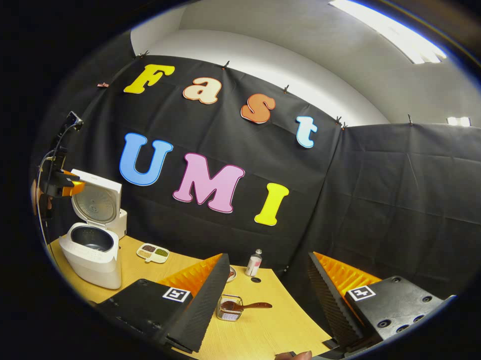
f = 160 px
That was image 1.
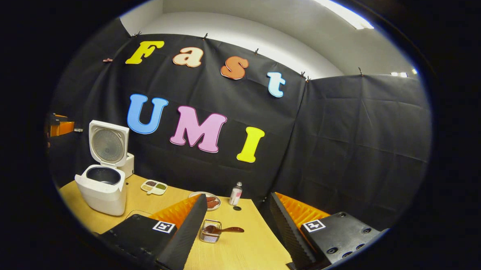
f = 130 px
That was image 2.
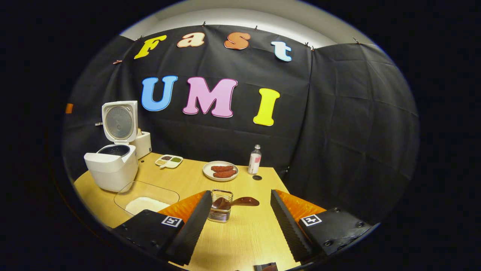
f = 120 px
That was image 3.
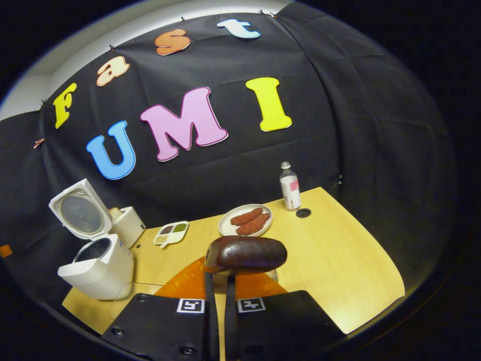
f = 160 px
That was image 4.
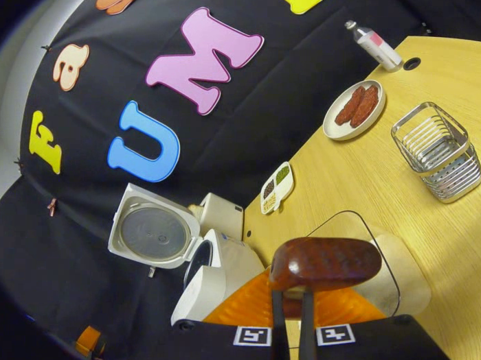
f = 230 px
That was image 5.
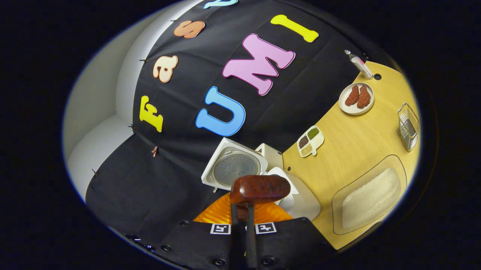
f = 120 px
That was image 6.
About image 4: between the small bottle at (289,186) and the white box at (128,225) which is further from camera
The white box
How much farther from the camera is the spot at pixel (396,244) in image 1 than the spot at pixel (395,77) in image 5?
7.7 centimeters
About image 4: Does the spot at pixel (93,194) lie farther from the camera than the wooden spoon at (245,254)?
Yes
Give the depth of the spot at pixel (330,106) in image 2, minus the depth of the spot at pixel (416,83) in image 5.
58.3 centimeters
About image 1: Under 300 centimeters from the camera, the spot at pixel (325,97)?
Yes
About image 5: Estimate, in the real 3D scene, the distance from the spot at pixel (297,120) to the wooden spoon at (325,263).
74.8 centimeters
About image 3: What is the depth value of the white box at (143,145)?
62.6 centimeters
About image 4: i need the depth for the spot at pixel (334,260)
29.1 centimeters
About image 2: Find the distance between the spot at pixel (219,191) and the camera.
95.8 centimeters
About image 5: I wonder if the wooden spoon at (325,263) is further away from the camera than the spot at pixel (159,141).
No
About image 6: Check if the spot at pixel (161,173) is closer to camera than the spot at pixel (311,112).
No
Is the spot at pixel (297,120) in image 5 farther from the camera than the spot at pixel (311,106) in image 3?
No
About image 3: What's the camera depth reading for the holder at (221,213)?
28.2 centimeters
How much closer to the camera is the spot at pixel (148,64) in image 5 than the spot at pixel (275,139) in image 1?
39.4 centimeters
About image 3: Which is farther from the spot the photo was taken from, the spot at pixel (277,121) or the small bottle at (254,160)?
The spot at pixel (277,121)
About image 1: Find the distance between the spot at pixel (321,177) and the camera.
116.8 centimeters
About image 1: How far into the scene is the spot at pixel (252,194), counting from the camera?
100.2 centimeters
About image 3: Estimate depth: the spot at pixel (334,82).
65.3 centimeters
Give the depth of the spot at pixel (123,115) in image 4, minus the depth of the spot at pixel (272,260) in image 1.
-40.4 centimeters
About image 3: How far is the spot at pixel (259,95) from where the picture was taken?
84.7 centimeters
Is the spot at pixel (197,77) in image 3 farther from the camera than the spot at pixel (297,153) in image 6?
Yes
